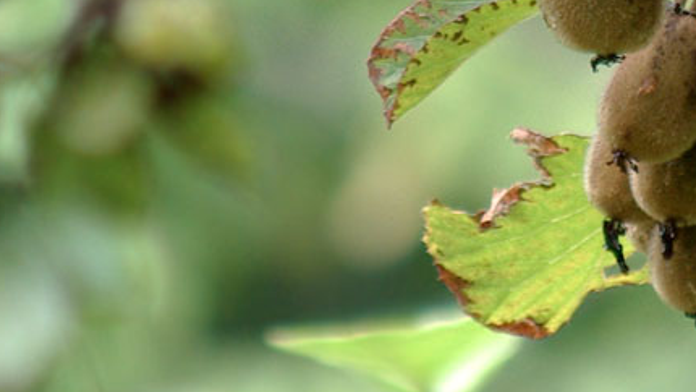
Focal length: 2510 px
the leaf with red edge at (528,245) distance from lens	98.2 cm
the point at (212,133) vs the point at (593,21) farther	the point at (593,21)
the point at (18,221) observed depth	51.4 cm
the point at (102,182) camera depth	51.5 cm
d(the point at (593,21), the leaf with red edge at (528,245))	19.2 cm
